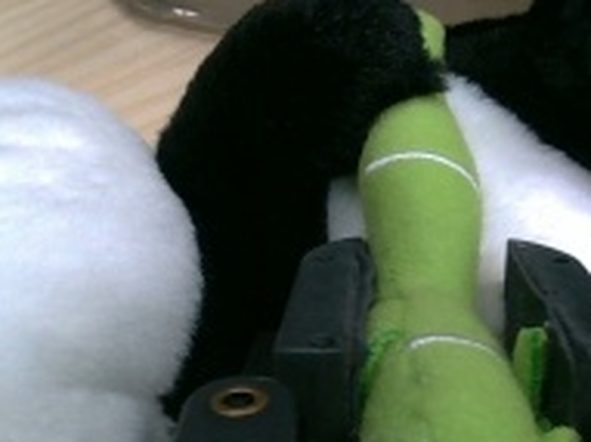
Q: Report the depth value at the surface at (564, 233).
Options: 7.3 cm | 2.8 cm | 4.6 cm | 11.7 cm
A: 11.7 cm
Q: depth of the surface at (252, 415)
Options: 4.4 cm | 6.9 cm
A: 6.9 cm
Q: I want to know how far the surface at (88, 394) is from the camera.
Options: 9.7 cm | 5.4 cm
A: 9.7 cm
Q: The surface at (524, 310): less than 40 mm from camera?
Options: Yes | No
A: No
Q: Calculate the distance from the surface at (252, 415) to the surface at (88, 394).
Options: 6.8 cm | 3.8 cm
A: 3.8 cm
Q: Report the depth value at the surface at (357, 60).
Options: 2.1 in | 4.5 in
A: 4.5 in
